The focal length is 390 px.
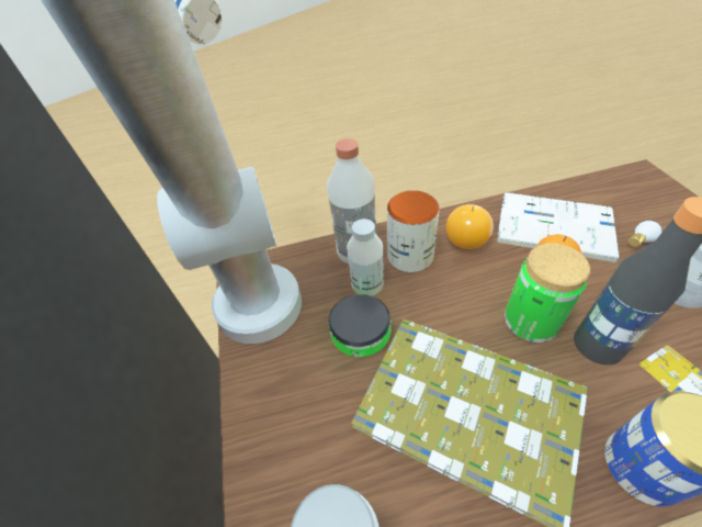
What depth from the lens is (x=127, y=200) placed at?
1906 mm

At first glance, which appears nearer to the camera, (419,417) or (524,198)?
(419,417)

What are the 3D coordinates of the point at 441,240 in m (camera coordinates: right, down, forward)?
(0.153, -0.038, 0.652)

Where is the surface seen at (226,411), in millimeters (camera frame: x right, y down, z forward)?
(-156, 185, 486)

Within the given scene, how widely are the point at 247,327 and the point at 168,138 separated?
289 millimetres

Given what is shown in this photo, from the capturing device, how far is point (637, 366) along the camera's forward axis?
48.2cm

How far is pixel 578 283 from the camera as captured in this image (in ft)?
1.391

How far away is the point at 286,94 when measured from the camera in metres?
2.546

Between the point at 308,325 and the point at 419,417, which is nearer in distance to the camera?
the point at 419,417

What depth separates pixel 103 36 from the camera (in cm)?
23.2

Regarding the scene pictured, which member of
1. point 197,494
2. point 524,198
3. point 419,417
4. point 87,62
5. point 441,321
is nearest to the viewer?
point 87,62

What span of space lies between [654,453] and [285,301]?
43.1 centimetres

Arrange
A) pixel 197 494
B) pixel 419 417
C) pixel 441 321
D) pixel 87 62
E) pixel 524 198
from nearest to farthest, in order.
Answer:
pixel 87 62 < pixel 419 417 < pixel 441 321 < pixel 197 494 < pixel 524 198

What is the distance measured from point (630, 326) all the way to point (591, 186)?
0.386 meters

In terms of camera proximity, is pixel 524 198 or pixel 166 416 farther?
pixel 524 198

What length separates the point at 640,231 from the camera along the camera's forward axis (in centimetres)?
59.9

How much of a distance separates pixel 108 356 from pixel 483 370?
44.7 centimetres

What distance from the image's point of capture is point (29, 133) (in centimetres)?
40.4

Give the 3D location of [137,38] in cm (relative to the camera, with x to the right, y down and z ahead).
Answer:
(-13.2, -13.9, 24.0)

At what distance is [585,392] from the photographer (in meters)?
0.451

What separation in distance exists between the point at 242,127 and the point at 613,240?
213.6 cm

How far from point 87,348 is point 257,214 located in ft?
0.756

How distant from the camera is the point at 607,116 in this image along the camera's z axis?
206.4cm
